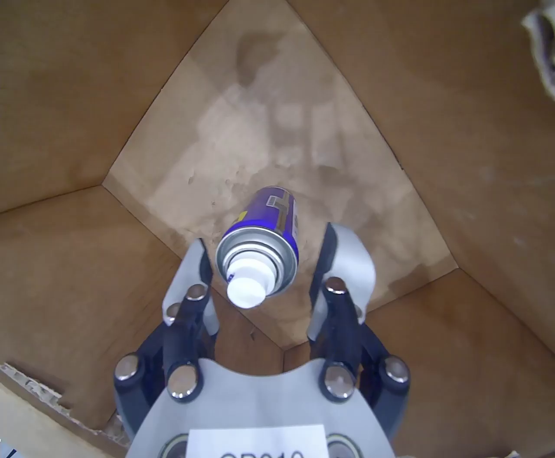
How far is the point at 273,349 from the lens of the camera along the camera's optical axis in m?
0.265

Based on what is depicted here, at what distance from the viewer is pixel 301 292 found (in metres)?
0.236

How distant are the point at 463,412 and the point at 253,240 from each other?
17.1 centimetres

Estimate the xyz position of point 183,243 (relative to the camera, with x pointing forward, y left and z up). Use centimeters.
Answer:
(22.6, 9.8, -2.0)

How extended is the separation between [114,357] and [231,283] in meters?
0.122

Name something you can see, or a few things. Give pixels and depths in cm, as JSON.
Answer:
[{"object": "box floor", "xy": [242, 143], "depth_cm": 17.9}, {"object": "blue spray can", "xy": [264, 225], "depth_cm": 10.6}]

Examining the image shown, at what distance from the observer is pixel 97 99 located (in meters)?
0.123

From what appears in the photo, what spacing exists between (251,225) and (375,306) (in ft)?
0.656

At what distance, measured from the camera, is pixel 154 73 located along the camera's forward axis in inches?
5.72

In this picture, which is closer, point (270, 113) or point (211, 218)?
point (270, 113)

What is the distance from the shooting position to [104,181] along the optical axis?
0.205m

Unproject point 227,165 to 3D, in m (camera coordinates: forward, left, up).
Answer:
(0.188, 0.042, 0.054)

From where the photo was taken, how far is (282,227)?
0.112 meters

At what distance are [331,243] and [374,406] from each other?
0.205ft

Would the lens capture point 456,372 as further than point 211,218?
No

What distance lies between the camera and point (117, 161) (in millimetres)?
196

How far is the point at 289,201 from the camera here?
16.0 cm

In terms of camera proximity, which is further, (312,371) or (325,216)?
(325,216)
